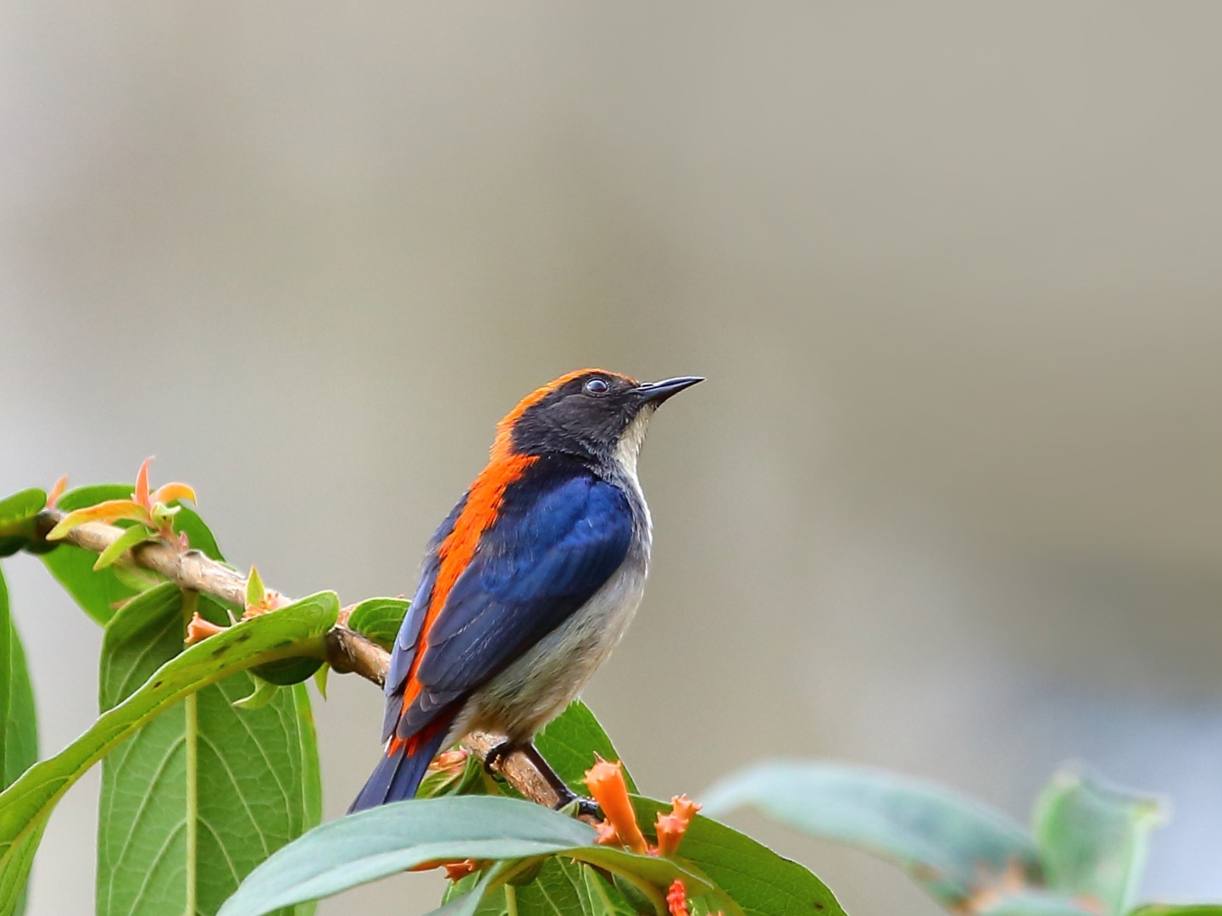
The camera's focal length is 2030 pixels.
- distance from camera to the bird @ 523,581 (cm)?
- 29.5 cm
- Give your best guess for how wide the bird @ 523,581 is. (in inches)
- 1.2 in
